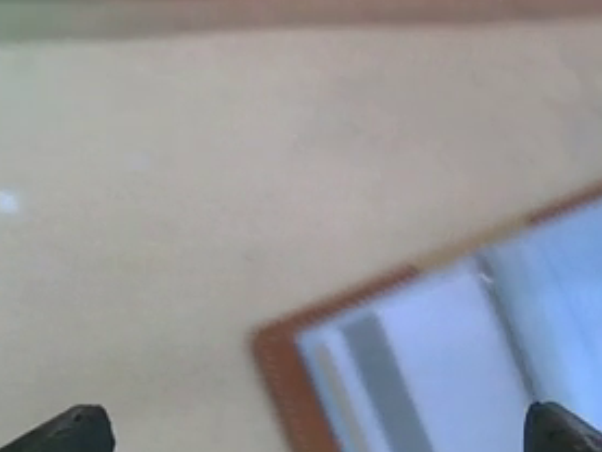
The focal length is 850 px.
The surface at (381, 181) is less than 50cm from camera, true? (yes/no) yes
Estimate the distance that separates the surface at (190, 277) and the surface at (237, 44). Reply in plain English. Measured in 3D, the distance from the surface at (190, 277) to the surface at (237, 44) is 7.3cm.
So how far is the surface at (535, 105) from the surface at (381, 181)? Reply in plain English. The surface at (381, 181) lies at a distance from the surface at (535, 105) of about 6.4cm.
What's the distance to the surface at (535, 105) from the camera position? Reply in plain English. The depth of the surface at (535, 105) is 29.0cm.
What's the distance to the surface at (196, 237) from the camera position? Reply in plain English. The depth of the surface at (196, 237) is 25.6cm.
